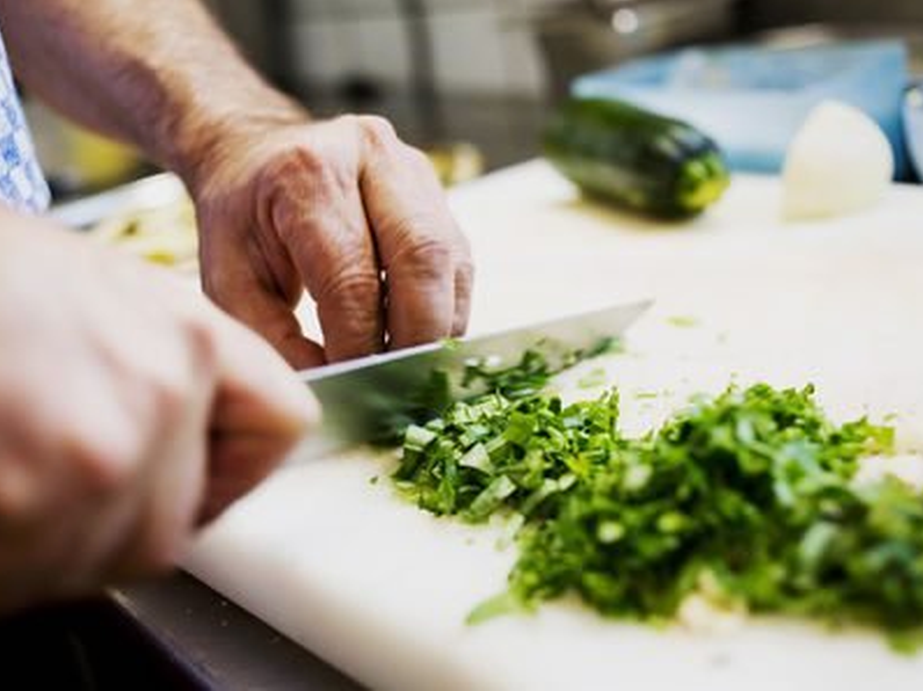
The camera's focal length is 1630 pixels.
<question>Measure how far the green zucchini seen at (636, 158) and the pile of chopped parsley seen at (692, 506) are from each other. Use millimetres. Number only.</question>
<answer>370</answer>
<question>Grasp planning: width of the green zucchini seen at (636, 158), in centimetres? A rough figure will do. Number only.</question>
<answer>5</answer>
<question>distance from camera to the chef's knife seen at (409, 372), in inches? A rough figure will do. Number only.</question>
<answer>26</answer>
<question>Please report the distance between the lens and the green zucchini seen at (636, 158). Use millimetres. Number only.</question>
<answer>897</answer>
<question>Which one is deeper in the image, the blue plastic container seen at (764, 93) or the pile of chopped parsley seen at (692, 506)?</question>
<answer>blue plastic container</answer>
